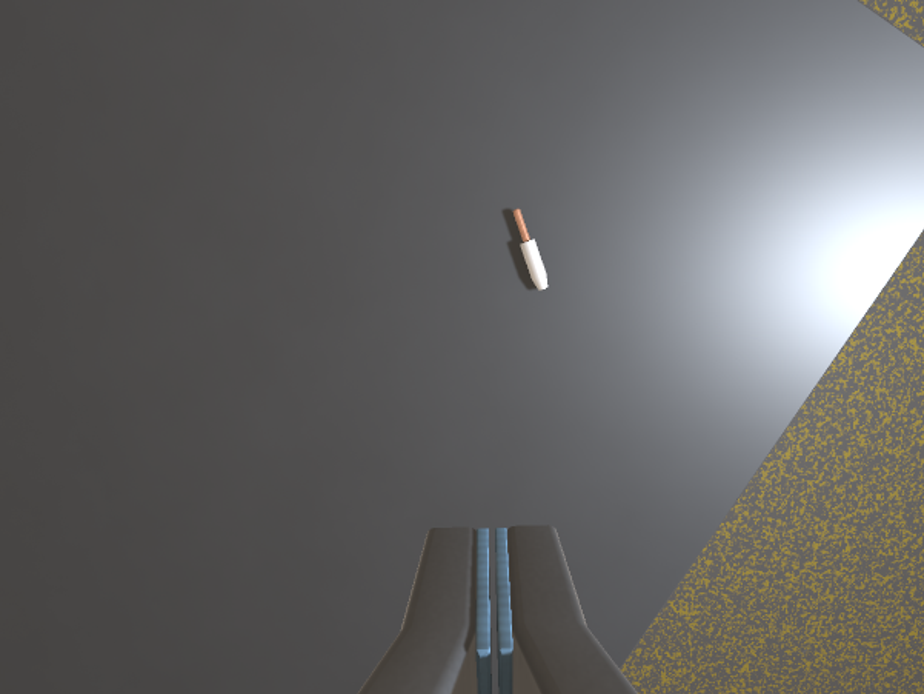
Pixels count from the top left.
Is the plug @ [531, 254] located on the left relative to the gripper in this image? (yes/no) No.
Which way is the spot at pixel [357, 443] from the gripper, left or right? left
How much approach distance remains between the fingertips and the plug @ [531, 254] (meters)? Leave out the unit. 0.227
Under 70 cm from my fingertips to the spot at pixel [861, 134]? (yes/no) Yes.
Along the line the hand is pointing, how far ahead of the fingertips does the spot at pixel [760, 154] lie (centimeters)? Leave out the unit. 25.2
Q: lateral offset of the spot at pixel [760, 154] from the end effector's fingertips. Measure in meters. right: 0.150
